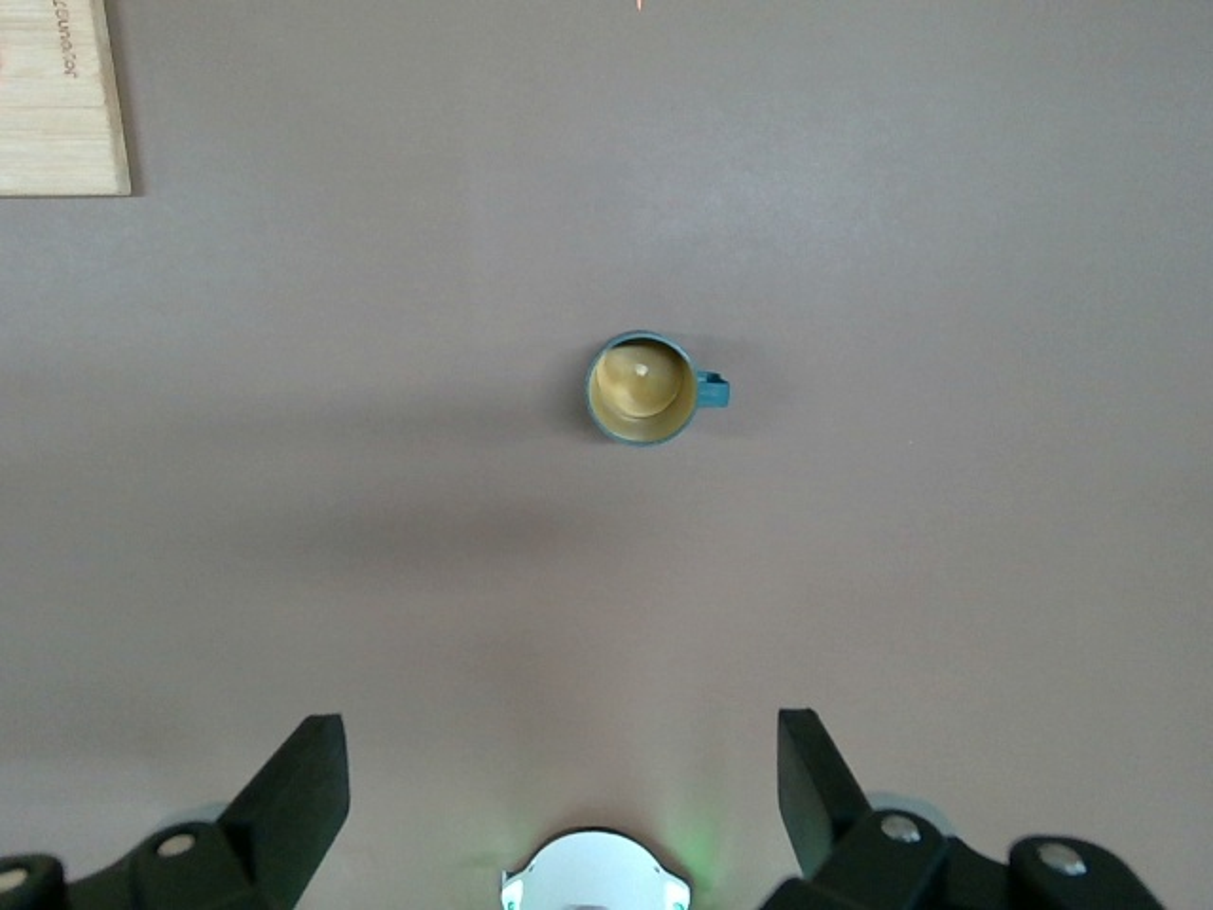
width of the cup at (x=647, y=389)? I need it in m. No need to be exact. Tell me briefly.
The true width of the cup at (x=647, y=389) is 0.10 meters.
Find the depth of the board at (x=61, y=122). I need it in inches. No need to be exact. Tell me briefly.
Looking through the camera, the board at (x=61, y=122) is about 23 inches away.
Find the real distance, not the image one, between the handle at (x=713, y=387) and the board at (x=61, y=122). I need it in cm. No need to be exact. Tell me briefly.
distance from the handle at (x=713, y=387) to the board at (x=61, y=122) is roughly 57 centimeters
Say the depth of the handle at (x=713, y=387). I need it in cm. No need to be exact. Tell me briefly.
From the lens, the handle at (x=713, y=387) is about 59 centimeters away.
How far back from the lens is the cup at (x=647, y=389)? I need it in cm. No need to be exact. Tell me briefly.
The cup at (x=647, y=389) has a depth from the camera of 62 centimeters.
